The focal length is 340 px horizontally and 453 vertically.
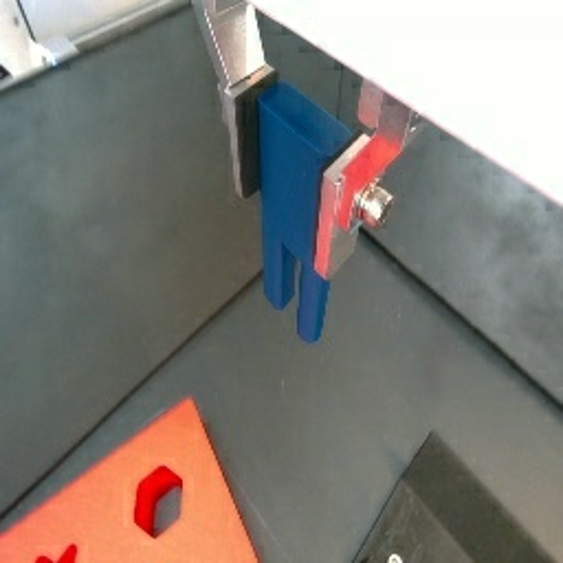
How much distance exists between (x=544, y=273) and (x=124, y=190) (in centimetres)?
39.6

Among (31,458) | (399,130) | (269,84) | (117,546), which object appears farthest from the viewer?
(31,458)

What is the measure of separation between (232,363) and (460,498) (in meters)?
0.212

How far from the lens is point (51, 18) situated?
641 mm

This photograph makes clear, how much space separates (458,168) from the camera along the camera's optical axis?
363mm

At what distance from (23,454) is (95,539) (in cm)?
10.2

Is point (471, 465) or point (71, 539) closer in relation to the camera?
point (71, 539)

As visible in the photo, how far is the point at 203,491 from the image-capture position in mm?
241

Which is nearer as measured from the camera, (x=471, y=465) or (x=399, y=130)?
(x=399, y=130)

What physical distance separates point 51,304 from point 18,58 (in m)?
0.256

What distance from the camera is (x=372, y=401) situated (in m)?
0.325

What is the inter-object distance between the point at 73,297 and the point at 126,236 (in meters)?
0.059

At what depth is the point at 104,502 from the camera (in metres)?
0.237

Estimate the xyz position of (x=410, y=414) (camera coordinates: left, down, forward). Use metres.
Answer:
(-0.126, 0.093, 0.319)

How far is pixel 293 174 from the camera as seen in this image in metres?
0.125

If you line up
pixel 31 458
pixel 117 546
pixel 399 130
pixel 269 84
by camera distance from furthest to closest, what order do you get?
pixel 31 458 → pixel 117 546 → pixel 269 84 → pixel 399 130

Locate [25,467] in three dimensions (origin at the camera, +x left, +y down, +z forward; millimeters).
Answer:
(204, 114, 278)

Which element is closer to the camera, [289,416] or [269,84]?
[269,84]

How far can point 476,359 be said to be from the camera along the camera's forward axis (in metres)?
0.346

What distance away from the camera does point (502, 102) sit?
0.061m

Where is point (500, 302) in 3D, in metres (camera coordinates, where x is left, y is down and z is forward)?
(-0.225, 0.016, 0.340)

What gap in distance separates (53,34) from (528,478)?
2.891 ft

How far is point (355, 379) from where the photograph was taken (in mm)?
335
